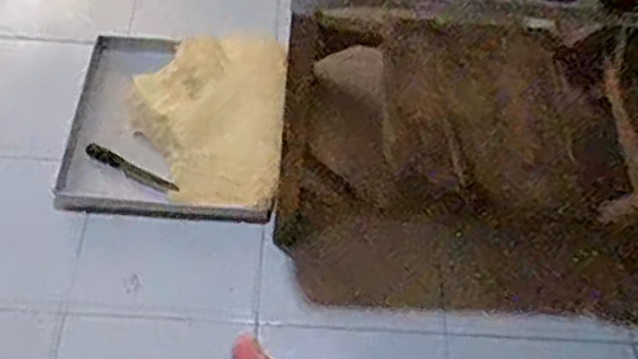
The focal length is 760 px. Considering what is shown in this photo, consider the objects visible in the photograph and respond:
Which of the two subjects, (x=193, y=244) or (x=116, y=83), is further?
(x=116, y=83)

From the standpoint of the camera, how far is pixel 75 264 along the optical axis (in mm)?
1682

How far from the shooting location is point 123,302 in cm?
164.9

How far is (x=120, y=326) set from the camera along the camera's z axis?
1624 mm

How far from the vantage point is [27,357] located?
158.2cm

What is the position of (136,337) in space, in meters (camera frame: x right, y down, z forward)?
(-0.397, 0.343, 1.623)

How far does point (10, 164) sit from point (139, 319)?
551 mm

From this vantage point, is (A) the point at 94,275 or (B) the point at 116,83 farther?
(B) the point at 116,83

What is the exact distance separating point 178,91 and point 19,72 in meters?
0.454

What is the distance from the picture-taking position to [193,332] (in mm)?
1629

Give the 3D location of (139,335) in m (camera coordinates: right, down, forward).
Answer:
(-0.392, 0.339, 1.623)

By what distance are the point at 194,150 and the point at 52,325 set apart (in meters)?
0.536

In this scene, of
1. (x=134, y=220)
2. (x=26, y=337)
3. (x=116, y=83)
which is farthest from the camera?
(x=116, y=83)

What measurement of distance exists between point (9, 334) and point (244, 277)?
20.13 inches

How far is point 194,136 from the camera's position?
1.882m

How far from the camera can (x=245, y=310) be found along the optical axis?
1.639 metres

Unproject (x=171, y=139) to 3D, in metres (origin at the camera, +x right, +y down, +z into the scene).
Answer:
(-0.369, -0.099, 1.886)

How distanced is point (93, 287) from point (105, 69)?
61.7 cm

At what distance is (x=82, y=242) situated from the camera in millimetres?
1717

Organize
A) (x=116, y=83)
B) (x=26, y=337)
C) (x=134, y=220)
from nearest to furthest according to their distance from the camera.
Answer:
(x=26, y=337), (x=134, y=220), (x=116, y=83)

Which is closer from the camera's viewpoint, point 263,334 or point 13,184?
point 263,334

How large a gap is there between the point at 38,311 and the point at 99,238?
0.213 m

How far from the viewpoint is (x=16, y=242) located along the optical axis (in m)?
1.718
